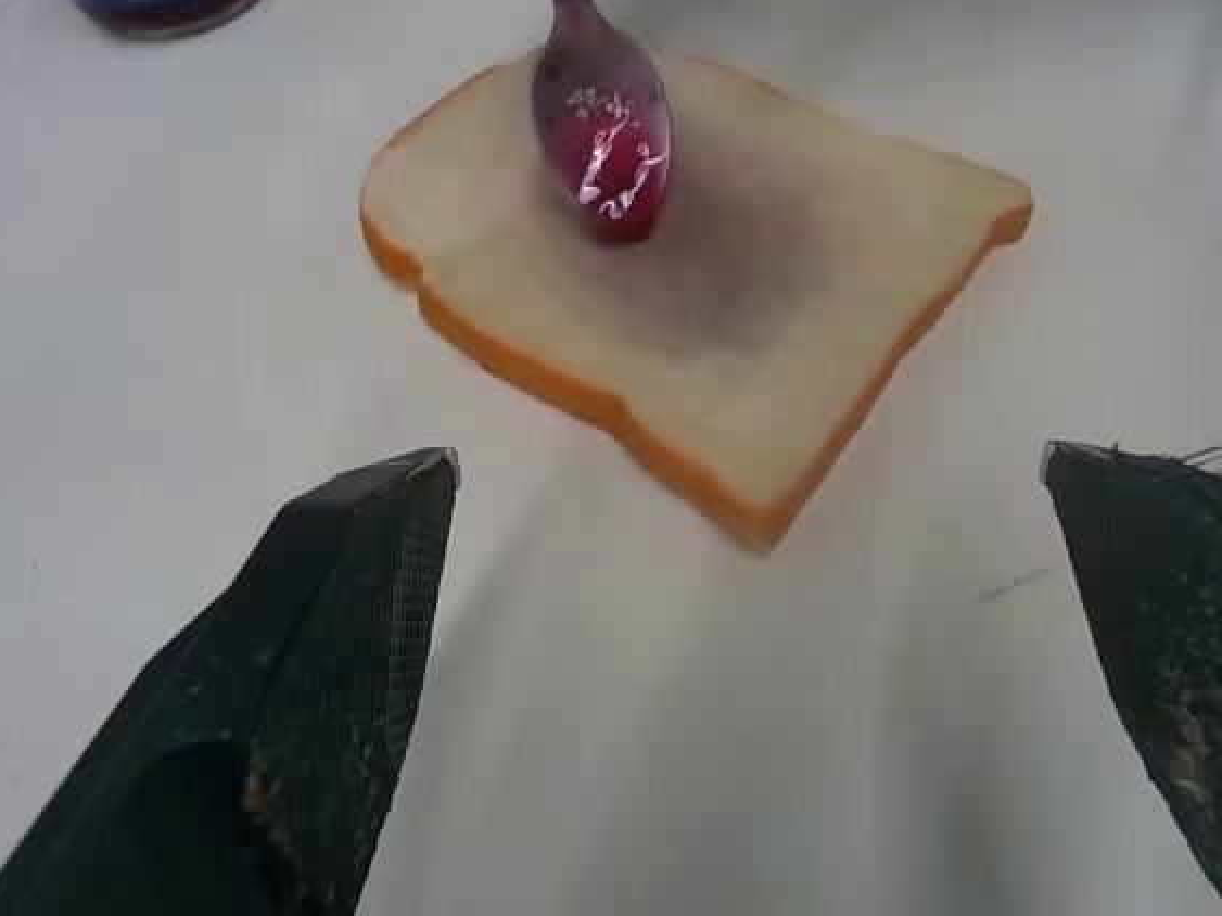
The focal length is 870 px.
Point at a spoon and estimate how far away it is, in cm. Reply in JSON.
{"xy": [600, 103], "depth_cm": 17.1}
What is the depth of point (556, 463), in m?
0.166
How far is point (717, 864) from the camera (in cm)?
12.5
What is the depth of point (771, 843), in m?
0.126
